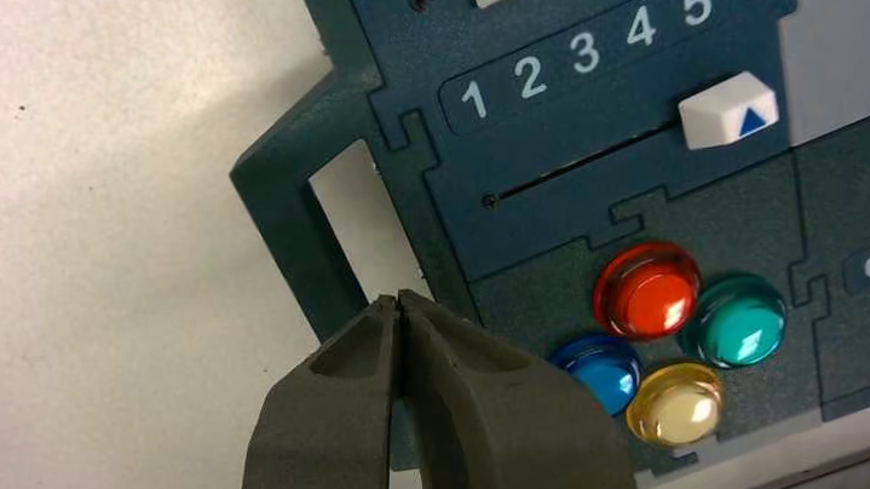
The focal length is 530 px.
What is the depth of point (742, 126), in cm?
12.8
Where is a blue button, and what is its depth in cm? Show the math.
Location: (597, 358)
Edge pixels: (575, 340), (635, 393)
Size in pixels = √((635 - 575)² + (393 - 340)²) = 80 px
Actual size ≈ 2.5 cm
Depth = focal length · actual size / size in pixels = 530 · 2.5 / 80 = 16.6 cm
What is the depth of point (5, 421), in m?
0.262
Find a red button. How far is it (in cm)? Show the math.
Location: (647, 286)
Edge pixels: (594, 291), (697, 291)
Size in pixels = 697 - 594 = 103 px
Actual size ≈ 2.9 cm
Depth = focal length · actual size / size in pixels = 530 · 2.9 / 103 = 14.9 cm
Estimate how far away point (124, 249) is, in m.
0.234
